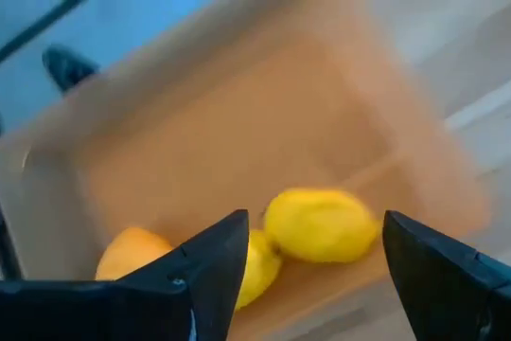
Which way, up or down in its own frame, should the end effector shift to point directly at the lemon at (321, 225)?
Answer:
The gripper should go down.
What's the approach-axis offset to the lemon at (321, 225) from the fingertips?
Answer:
Roughly 67 mm.
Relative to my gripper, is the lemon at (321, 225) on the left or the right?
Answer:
For the lemon at (321, 225), it's right.
